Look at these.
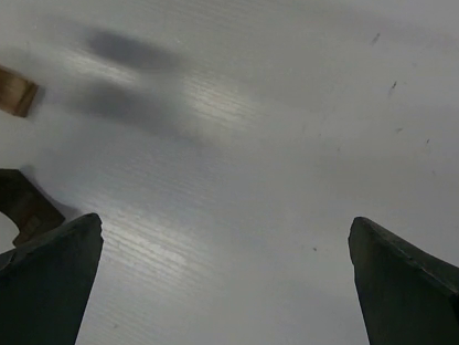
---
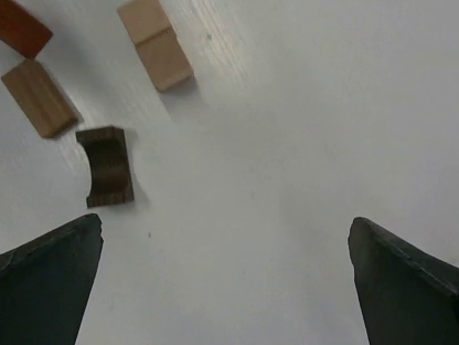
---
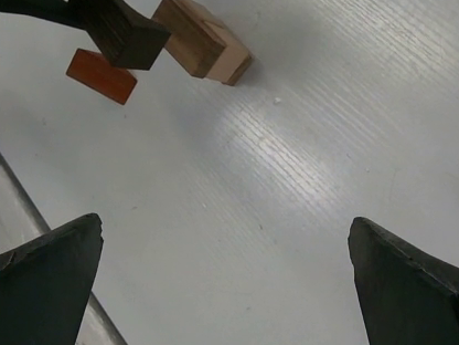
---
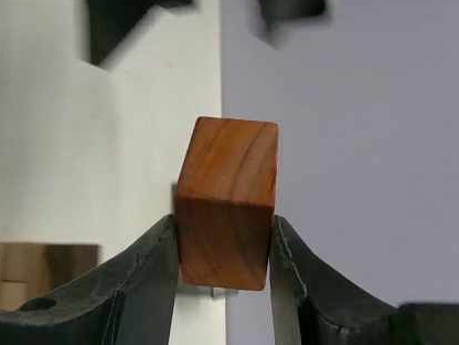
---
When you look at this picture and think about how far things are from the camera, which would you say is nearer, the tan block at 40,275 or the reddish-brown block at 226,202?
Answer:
The reddish-brown block.
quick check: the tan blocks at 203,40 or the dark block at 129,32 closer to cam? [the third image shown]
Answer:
The dark block.
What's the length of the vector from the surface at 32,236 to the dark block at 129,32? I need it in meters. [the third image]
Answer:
0.345 m.
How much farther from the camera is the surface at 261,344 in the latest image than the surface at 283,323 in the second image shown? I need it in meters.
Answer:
0.335 m.
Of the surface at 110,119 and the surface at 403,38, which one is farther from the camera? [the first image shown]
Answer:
The surface at 110,119.
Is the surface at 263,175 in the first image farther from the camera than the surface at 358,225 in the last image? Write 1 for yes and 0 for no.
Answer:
0
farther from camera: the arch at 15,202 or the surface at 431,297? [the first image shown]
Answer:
The arch at 15,202.
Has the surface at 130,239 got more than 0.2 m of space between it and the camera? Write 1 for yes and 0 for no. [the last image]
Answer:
1
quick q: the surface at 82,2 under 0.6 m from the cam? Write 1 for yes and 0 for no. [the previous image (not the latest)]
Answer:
1
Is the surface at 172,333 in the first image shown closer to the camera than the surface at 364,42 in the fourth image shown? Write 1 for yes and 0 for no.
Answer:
1
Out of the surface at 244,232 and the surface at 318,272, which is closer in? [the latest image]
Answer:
The surface at 318,272.
